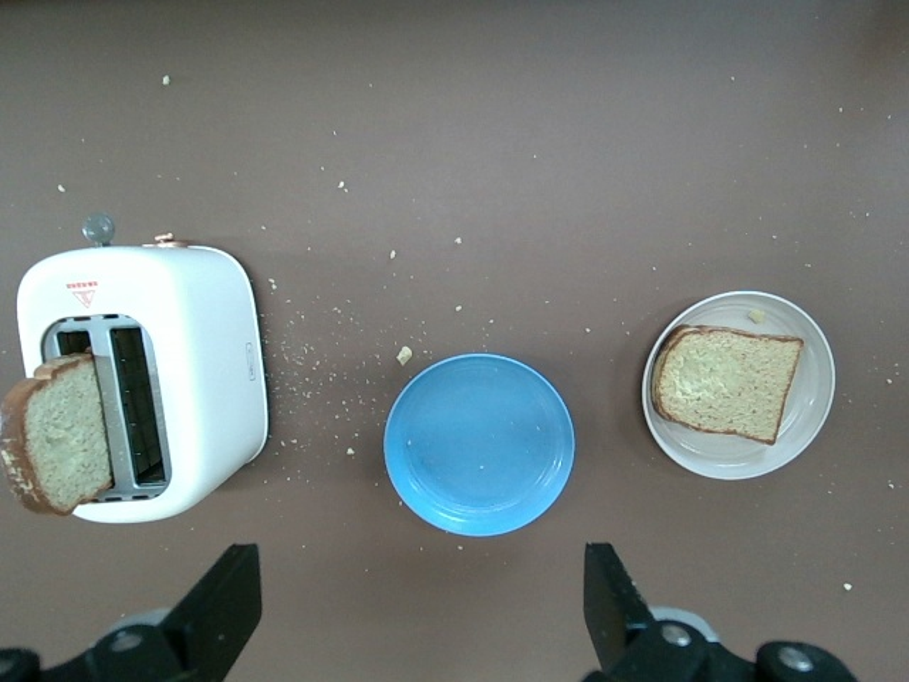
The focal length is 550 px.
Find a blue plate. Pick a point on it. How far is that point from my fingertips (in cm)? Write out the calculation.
Where the fingertips would meet: pixel (424, 555), depth ≈ 16.4 cm
Blue plate: pixel (477, 432), depth ≈ 58.6 cm
Forward = object depth - fingertip depth = 58.6 - 16.4 = 42.2 cm
Right of the fingertips ≈ 3.0 cm
Down from the fingertips ≈ 2.8 cm
Straight-line distance = √(forward² + right² + down²) = √(42.2² + 3.0² + 2.8²) = 42.4 cm
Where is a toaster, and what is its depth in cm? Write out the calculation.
Pixel: (162, 311)
Opposite edges: (127, 246), (165, 518)
Size in the image = √((165 - 127)² + (518 - 246)²) = 275 px
True size ≈ 21.5 cm
Depth = focal length · true size / size in the image = 550 · 21.5 / 275 = 43.0 cm
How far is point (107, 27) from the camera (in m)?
0.536
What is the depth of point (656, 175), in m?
0.550
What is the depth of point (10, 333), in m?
0.580
